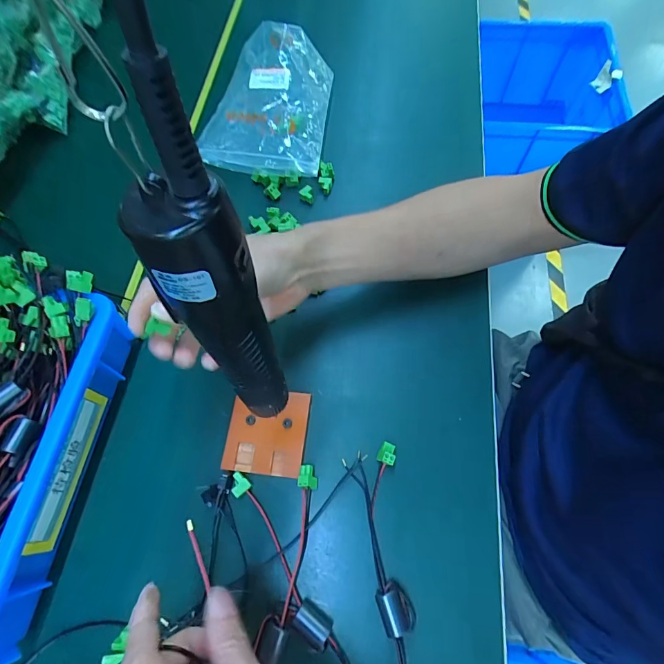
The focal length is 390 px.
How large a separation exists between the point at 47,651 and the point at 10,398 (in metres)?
0.199

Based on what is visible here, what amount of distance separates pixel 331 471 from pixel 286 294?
0.164 m

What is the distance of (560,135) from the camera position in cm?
86.6

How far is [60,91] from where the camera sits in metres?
0.532

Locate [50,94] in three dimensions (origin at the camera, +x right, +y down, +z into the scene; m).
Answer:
(-0.381, -0.321, 0.526)

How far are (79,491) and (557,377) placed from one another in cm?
47.8

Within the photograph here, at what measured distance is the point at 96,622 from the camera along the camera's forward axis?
1.027 feet

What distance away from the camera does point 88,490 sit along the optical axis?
0.356 metres

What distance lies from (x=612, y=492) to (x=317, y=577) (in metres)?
0.236

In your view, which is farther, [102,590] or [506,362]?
[506,362]

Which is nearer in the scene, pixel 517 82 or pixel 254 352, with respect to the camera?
pixel 254 352

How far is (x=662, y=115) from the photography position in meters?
0.265

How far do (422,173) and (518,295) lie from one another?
604 millimetres

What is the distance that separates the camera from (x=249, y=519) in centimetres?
34.5

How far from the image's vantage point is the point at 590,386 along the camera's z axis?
0.343 metres

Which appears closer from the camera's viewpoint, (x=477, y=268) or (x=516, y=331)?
(x=477, y=268)

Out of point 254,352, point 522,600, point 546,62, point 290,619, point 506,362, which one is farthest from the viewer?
point 546,62

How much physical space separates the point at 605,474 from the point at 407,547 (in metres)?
0.176

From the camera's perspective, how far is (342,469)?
0.350m

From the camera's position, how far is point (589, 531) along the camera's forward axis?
0.304 meters

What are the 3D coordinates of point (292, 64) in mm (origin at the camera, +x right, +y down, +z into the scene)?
(-50, -341, 497)

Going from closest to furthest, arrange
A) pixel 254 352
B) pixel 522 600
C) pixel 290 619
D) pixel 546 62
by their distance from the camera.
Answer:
1. pixel 254 352
2. pixel 290 619
3. pixel 522 600
4. pixel 546 62

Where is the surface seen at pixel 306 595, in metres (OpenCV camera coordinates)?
(-0.021, 0.214, 0.316)
